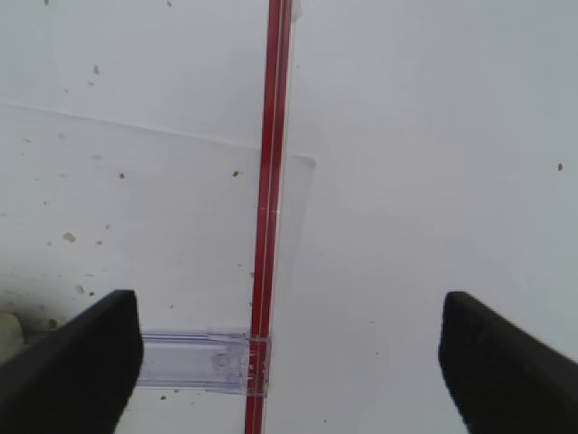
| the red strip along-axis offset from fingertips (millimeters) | 124 |
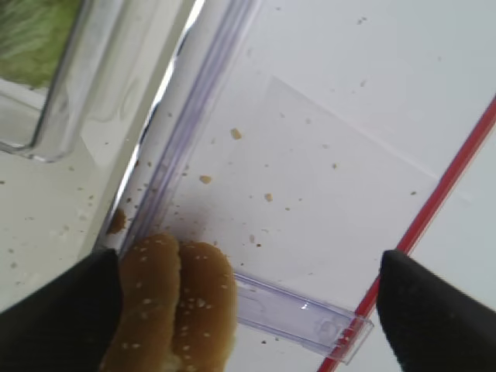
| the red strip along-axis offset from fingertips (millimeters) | 131 |
